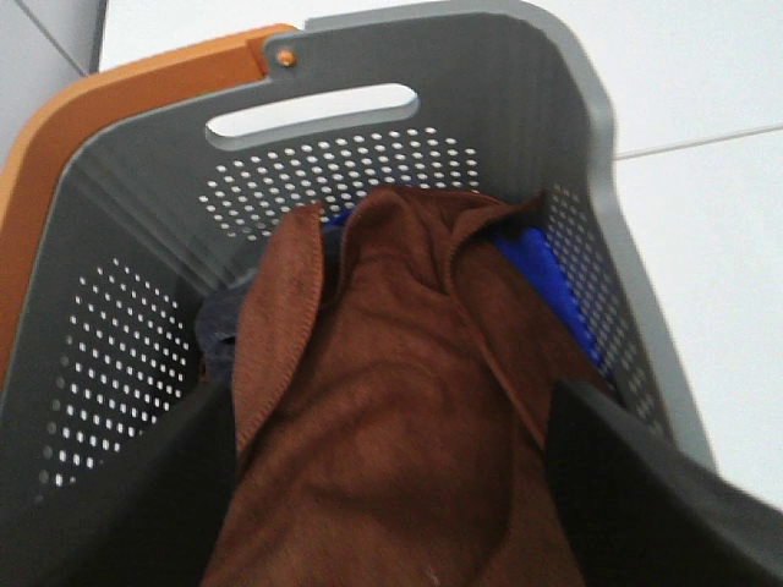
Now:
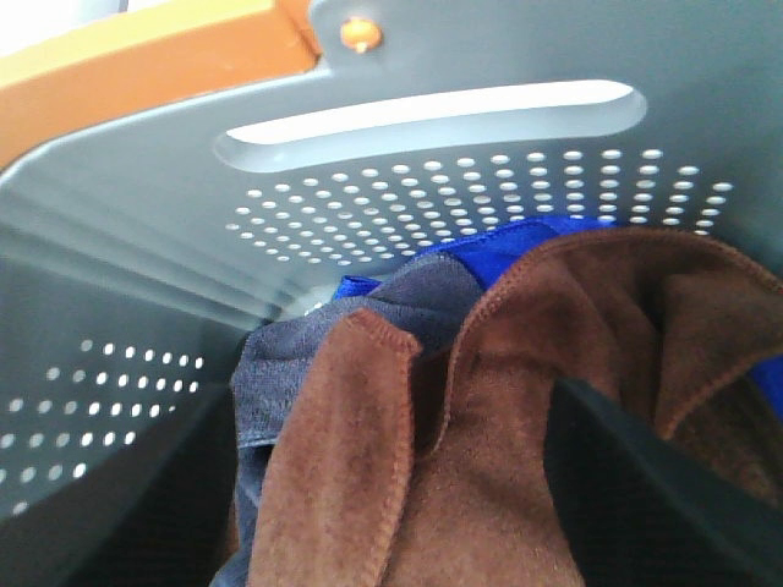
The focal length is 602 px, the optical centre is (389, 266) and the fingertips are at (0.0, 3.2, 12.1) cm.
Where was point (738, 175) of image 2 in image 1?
[474, 141]
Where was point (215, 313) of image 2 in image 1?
[185, 274]
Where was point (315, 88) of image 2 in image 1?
[262, 90]
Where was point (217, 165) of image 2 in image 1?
[202, 144]
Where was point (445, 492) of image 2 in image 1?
[345, 319]
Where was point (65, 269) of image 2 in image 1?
[108, 210]
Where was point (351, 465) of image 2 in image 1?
[291, 282]
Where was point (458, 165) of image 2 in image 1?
[337, 144]
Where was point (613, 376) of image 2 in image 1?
[427, 246]
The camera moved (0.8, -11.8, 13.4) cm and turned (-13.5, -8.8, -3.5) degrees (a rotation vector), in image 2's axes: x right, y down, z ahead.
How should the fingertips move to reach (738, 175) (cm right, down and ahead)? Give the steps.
In image 1: (474, 141)
Lens distortion: small
Without the rotation = (474, 141) rotated by (13.5, 8.8, 3.5) degrees = (596, -17)
Shift in y = -17 − 175 = -192 px
Pixels from centre = -17 − 266 = -283 px
Depth = (focal length × move down − pixels from centre × move ahead) ÷ shift = (602 × (-11.8) − (-283) × 13.4) ÷ (-192) = (-7103.6 − (-3792.2)) ÷ (-192) = -3311.4 ÷ (-192) = 17.2 cm
Right of the camera ≈ 9.8 cm
Down from the camera ≈ -2.6 cm
Offset = (right, down, depth) − fingertips = (9.8, -2.6, 17.2) − (0.0, 3.2, 12.1) = (9.8, -5.8, 5.1) cm
Would closing now pinch that exact spot? no
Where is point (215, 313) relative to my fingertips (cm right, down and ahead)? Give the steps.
In image 1: (185, 274)
Lens distortion: small
Without the rotation = (185, 274) rotated by (13.5, 8.8, 3.5) degrees = (284, 123)
Shift in y = 123 − 313 = -190 px
Pixels from centre = 123 − 266 = -143 px
Depth = (focal length × move down − pixels from centre × move ahead) ÷ shift = (602 × (-11.8) − (-143) × 13.4) ÷ (-190) = (-7103.6 − (-1916.2)) ÷ (-190) = -5187.4 ÷ (-190) = 27.3 cm
Right of the camera = (x − centre x) × depth ÷ focal length = (215 − 389) × 27.3 ÷ 602 = -7.9 cm
Down from the camera = (y − centre y) × depth ÷ focal length = (313 − 266) × 27.3 ÷ 602 = 2.1 cm
Offset = (right, down, depth) − fingertips = (-7.9, 2.1, 27.3) − (0.0, 3.2, 12.1) = (-7.9, -1.1, 15.2) cm
Would closing now pinch that exact spot? no
